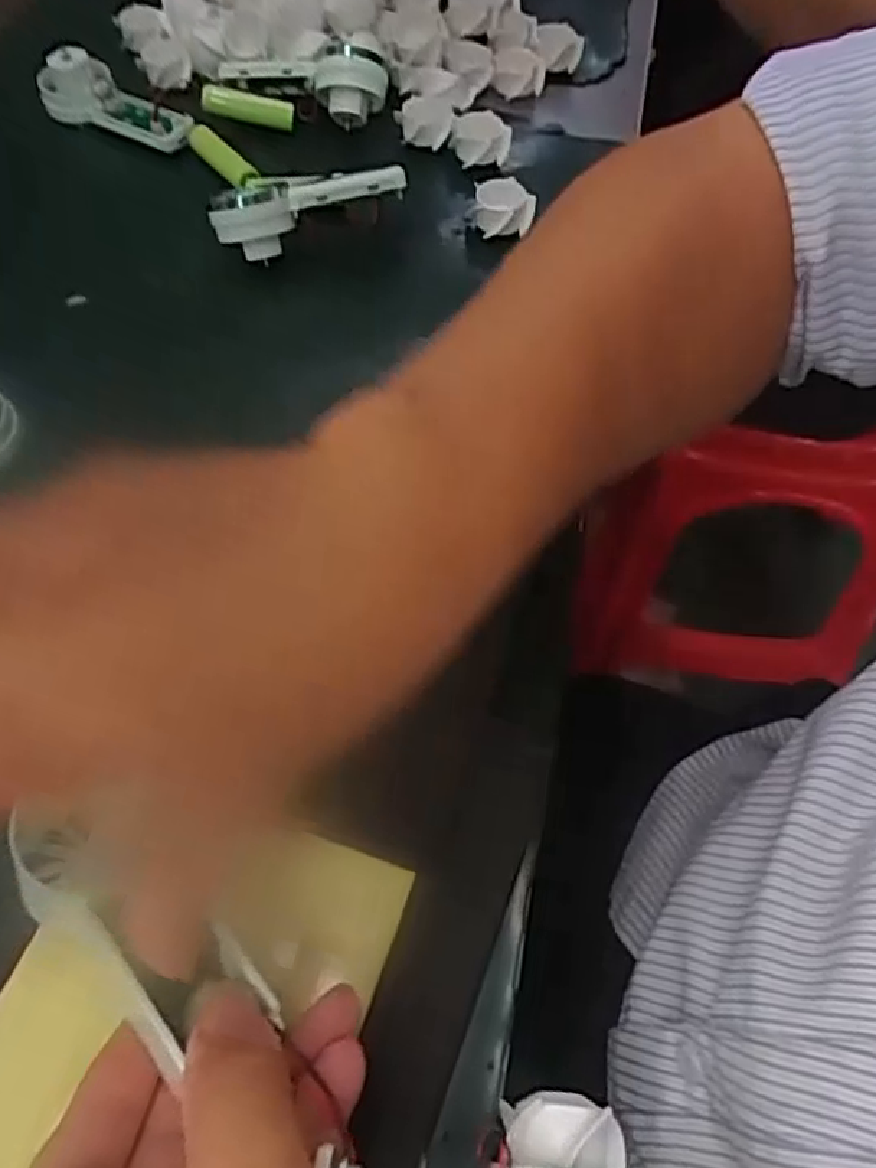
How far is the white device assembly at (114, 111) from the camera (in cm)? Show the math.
Edge pixels: (44, 58), (184, 147)
Real size: about 8.9 cm
Apparent size = sqrt((184 - 44)^2 + (147 - 58)^2) = 166 px
Focal length: about 860 px
Depth = focal length * real size / apparent size = 860 * 8.9 / 166 = 46.1 cm
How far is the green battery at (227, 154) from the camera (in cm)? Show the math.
Edge pixels: (190, 128), (249, 181)
Real size: about 4.2 cm
Apparent size = sqrt((249 - 190)^2 + (181 - 128)^2) = 79 px
Depth = focal length * real size / apparent size = 860 * 4.2 / 79 = 45.7 cm
